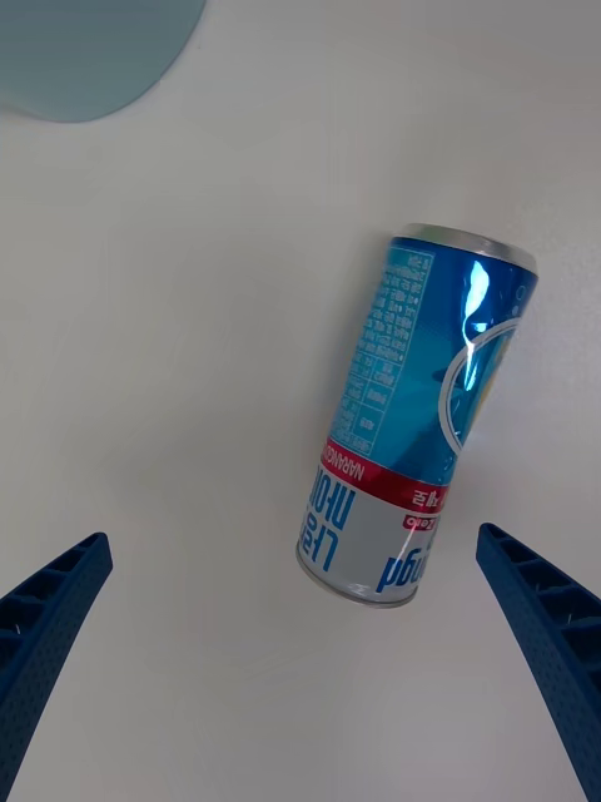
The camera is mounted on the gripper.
<question>Give an estimate of the overall length of the slim blue can.</question>
<answer>13.0 cm</answer>
<question>Width of the slim blue can greater than 2.3 cm? Return a boolean.</question>
<answer>true</answer>
